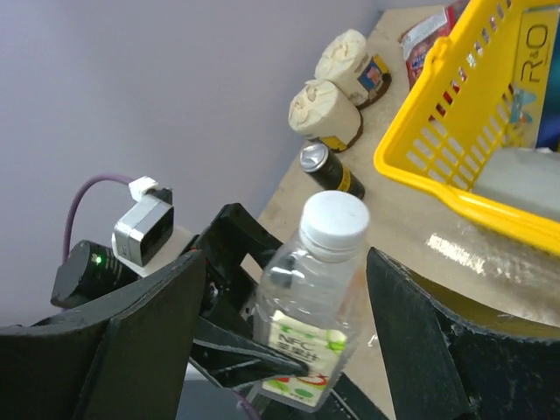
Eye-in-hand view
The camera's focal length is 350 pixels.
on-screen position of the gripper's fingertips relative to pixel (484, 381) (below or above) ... Above
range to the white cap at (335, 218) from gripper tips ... 2.6 inches
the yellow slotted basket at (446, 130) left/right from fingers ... 7.3 inches right
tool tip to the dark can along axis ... 13.4 inches
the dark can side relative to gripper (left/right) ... Right
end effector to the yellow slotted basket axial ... 9.8 inches
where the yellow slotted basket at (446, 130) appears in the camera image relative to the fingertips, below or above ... Above
